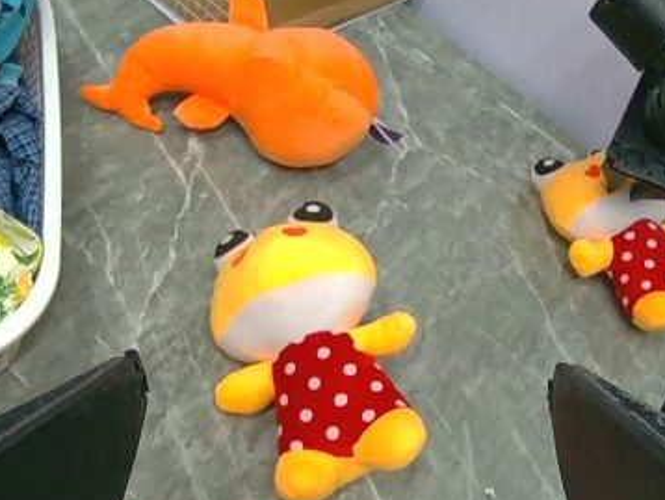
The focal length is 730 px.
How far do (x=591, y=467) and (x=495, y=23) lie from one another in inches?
31.13

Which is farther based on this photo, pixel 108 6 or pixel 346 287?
pixel 108 6

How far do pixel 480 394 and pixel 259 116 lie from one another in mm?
280

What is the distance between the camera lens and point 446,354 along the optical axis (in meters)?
0.558

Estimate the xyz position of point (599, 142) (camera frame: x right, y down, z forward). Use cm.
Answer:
(30.6, -12.3, 82.3)

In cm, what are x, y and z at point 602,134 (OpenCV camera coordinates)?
(30.7, -13.0, 81.6)

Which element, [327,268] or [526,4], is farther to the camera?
[526,4]

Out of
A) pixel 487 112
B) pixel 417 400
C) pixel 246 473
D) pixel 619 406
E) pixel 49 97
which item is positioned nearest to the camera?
pixel 619 406

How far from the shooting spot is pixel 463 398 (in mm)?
538

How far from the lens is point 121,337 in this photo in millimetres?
491

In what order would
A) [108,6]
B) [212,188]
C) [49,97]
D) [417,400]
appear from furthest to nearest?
[108,6] → [212,188] → [417,400] → [49,97]

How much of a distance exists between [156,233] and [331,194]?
156mm

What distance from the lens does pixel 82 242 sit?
20.83 inches

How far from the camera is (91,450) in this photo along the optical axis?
12.4 cm

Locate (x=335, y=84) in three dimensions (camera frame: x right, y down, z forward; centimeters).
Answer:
(0.3, -12.9, 57.9)

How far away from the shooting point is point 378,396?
0.441m

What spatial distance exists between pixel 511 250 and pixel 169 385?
332 millimetres

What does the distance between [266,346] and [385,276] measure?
15.5 centimetres

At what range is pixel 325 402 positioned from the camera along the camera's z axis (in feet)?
1.450

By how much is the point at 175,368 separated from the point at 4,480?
399 millimetres

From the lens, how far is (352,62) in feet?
1.973

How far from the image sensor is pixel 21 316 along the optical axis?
38.5 centimetres

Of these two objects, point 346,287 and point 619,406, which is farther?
point 346,287
